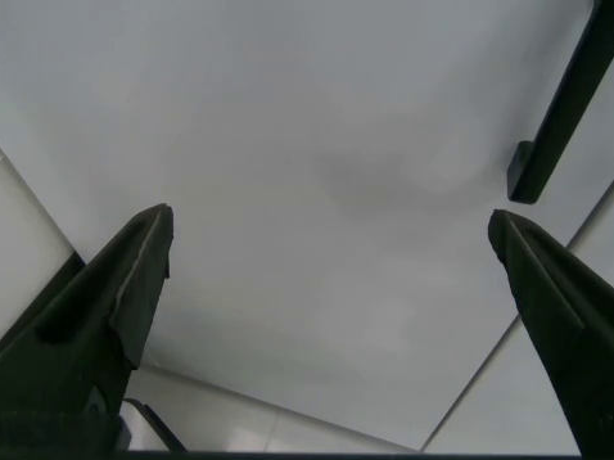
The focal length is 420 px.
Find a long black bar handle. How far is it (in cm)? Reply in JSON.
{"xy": [537, 156], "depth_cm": 16.9}
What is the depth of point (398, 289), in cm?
30.3
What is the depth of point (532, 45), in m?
0.161
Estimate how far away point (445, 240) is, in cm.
25.4
